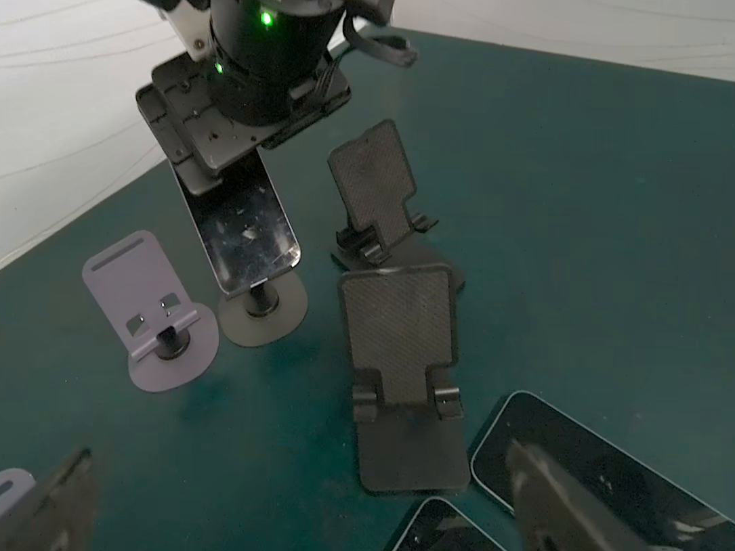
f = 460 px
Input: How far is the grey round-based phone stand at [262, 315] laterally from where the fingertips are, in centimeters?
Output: Left: 3.1 centimeters
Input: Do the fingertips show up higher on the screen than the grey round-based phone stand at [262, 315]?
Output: No
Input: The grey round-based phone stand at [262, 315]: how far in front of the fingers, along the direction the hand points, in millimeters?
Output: Approx. 269 millimeters
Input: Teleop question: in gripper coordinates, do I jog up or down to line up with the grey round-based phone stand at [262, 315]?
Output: Down
